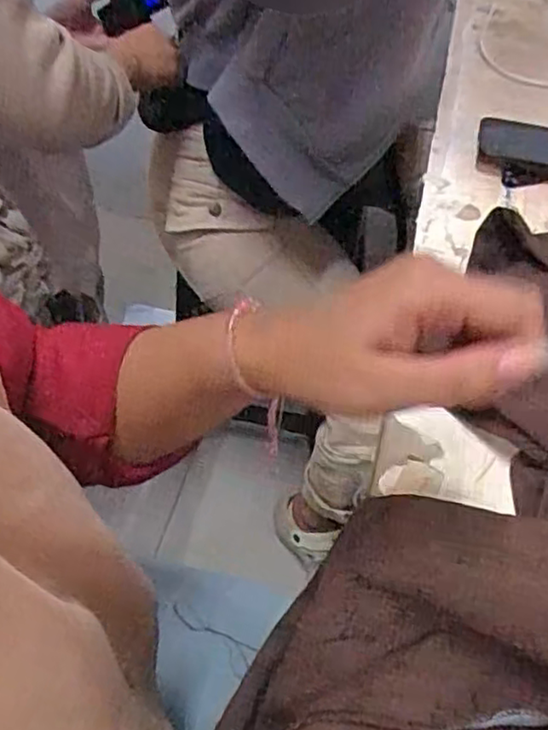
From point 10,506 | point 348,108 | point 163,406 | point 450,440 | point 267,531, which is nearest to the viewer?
point 10,506

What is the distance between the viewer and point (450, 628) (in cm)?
31.1

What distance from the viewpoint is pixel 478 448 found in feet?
1.331

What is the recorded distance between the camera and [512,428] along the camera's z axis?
0.385m

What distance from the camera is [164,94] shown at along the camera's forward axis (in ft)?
2.622

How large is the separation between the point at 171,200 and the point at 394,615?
687 mm

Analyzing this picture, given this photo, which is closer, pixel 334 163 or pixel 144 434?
pixel 144 434

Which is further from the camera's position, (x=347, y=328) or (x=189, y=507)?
(x=189, y=507)

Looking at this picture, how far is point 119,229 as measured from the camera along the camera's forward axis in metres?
1.129

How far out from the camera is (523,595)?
277 millimetres

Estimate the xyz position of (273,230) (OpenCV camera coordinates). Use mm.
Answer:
(-1, -171, 845)

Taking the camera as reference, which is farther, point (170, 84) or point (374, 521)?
point (170, 84)

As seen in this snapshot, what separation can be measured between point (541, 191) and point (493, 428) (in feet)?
0.962

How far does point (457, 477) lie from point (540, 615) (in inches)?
5.64

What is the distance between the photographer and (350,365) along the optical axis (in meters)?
0.268

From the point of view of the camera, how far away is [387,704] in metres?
0.283

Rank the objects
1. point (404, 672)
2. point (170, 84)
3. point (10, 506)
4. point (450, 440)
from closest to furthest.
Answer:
point (10, 506) → point (404, 672) → point (450, 440) → point (170, 84)

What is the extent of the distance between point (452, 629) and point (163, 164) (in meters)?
0.753

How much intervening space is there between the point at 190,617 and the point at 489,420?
29.0 cm

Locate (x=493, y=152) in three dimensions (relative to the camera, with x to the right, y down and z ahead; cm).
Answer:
(20.1, -19.5, 61.4)

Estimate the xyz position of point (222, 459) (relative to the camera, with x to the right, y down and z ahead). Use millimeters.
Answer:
(-101, 186, 1297)

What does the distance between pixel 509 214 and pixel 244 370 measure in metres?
0.286

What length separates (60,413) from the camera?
35.3 cm
